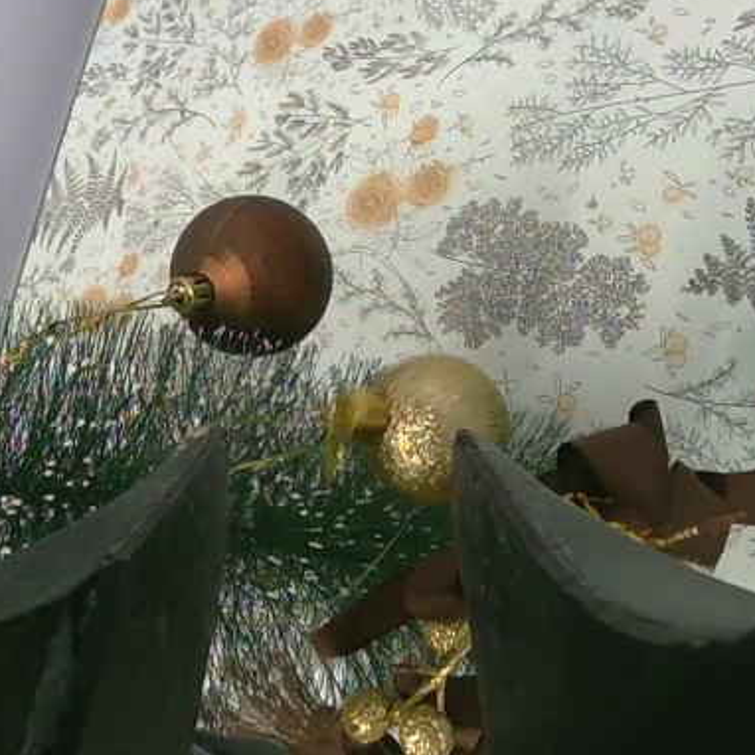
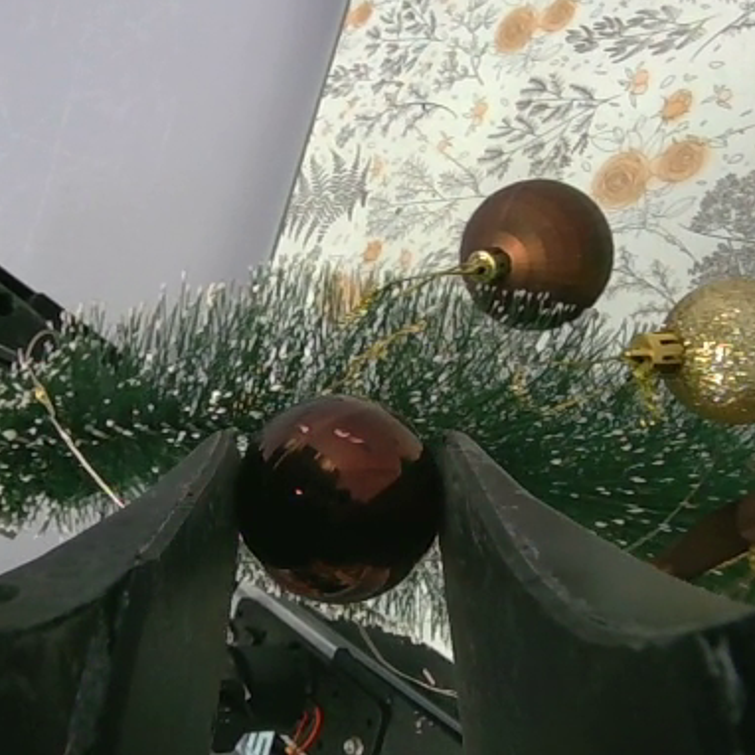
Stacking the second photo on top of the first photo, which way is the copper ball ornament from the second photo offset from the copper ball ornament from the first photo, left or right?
right
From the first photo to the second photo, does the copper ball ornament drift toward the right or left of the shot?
right
